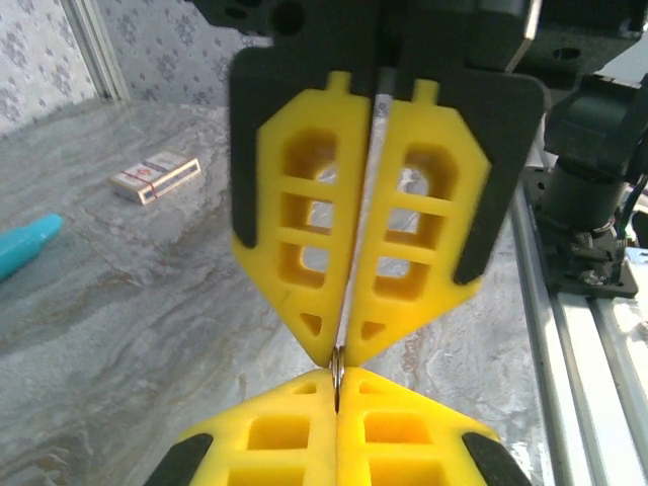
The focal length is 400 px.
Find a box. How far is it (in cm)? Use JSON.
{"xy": [158, 174], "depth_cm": 46.1}
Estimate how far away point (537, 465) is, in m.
0.231
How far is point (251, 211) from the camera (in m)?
0.083
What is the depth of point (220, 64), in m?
0.714
